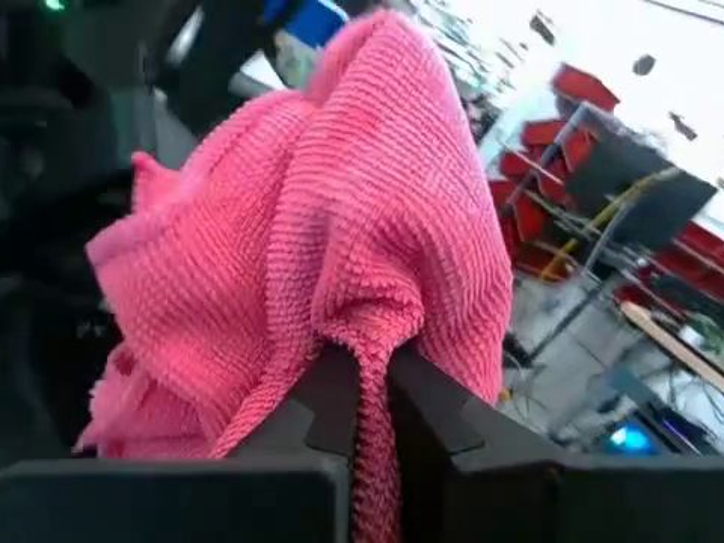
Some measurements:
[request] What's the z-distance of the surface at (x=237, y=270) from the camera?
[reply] Somewhere near 0.100 meters.
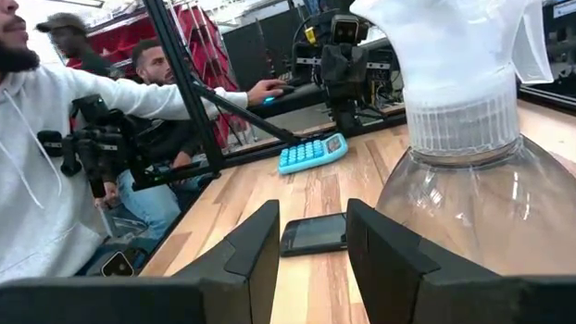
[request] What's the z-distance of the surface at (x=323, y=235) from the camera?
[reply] Somewhere near 0.390 meters.
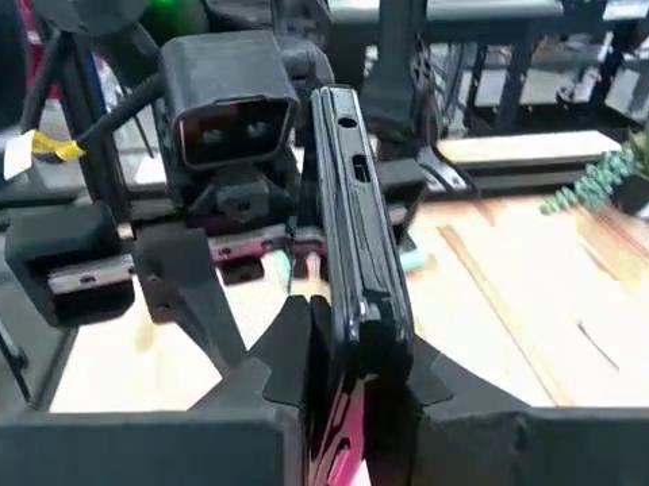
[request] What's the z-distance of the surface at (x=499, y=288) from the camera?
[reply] Somewhere near 0.466 meters.
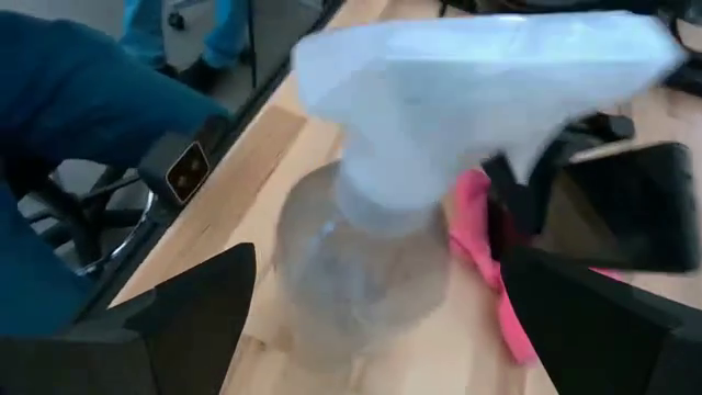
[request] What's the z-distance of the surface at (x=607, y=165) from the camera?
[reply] Somewhere near 0.224 meters.
